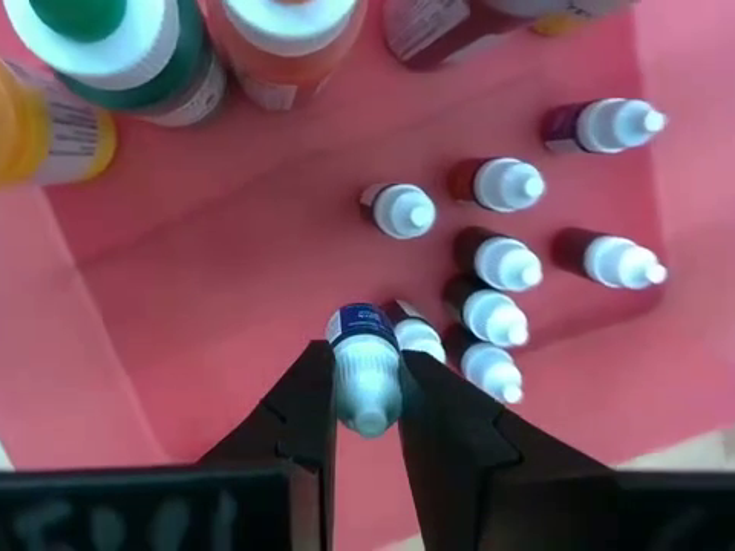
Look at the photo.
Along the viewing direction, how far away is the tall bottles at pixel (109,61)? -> ~8.6 cm
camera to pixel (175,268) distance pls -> ~18.8 cm
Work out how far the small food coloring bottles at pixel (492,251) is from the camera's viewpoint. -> ~17.4 cm
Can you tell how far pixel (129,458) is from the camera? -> ~18.4 cm
